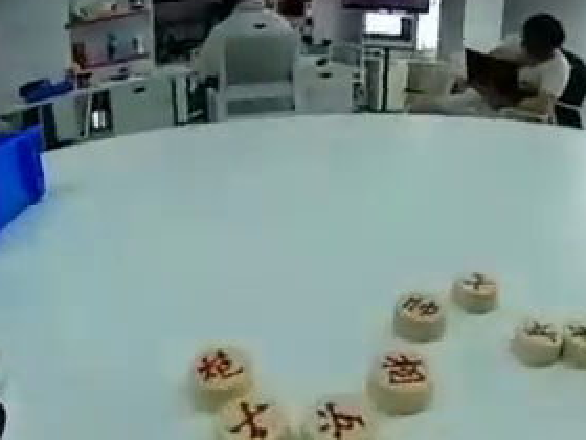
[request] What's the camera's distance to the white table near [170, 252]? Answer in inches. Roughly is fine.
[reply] 12in
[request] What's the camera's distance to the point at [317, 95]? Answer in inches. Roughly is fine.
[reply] 107in
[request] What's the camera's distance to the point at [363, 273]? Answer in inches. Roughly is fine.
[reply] 10in
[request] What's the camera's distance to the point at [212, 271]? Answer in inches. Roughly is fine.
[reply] 11in
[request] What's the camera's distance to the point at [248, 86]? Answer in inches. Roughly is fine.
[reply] 95in
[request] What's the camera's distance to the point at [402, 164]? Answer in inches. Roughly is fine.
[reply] 19in
